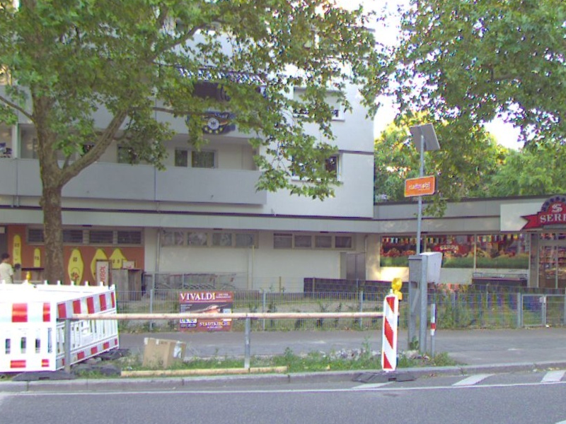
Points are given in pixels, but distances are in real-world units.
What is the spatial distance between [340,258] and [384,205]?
3208 millimetres

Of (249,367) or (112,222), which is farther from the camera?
(112,222)

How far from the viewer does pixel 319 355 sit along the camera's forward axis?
10917mm

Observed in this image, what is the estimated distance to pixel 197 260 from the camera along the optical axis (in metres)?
29.8

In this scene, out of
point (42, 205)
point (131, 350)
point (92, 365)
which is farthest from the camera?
point (42, 205)

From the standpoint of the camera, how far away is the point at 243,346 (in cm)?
1235

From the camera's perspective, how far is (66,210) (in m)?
26.4

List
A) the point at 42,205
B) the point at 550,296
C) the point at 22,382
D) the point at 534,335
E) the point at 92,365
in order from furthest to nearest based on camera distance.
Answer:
the point at 42,205
the point at 550,296
the point at 534,335
the point at 92,365
the point at 22,382

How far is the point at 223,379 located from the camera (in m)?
9.32

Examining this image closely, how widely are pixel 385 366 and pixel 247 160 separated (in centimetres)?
2250

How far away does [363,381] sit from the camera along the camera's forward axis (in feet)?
31.3

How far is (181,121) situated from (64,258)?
23.8ft

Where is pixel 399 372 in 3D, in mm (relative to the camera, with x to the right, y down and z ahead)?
(1634, 2177, 9829)

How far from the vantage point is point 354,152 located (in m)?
32.6

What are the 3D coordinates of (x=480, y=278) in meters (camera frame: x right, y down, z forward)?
(8.00, 2.62, 28.90)

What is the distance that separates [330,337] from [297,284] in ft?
56.5

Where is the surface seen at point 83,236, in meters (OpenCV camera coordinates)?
(-8.24, 0.96, 28.55)

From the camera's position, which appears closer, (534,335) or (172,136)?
(534,335)

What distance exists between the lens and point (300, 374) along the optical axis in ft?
31.8

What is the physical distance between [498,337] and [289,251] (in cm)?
1700

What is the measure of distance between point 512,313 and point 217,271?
14.9 m

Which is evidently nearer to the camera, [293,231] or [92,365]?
[92,365]

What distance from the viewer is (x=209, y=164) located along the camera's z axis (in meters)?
32.1
